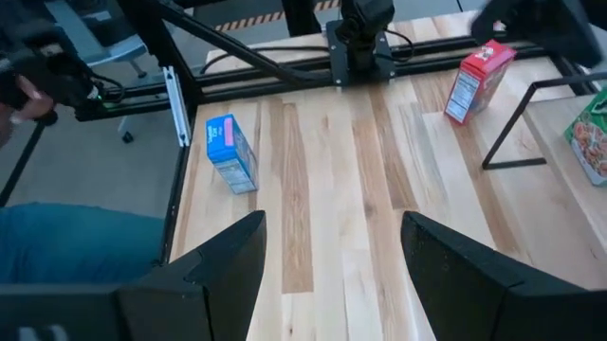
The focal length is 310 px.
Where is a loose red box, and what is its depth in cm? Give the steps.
Location: (479, 80)
Opposite edges: (454, 120), (497, 42)
Apparent span = sqrt((497 - 454)**2 + (120 - 42)**2) = 89 px
Physical span ~ 13.8 cm
Distance = focal length * physical span / apparent span = 310 * 13.8 / 89 = 48.1 cm
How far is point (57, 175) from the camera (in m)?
1.780
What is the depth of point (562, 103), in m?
0.368
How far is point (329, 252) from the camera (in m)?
0.468
